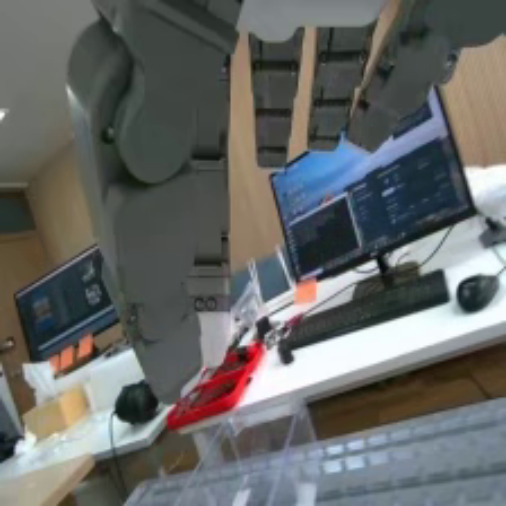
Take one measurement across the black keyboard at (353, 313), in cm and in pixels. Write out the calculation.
True size ≈ 43.2 cm
Opposite edges: (289, 334), (447, 285)
Size in the image = sqrt((447 - 289)^2 + (334 - 285)^2) = 165 px
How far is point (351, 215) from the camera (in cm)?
97.5
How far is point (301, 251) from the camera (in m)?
1.06
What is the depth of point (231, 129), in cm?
293.9
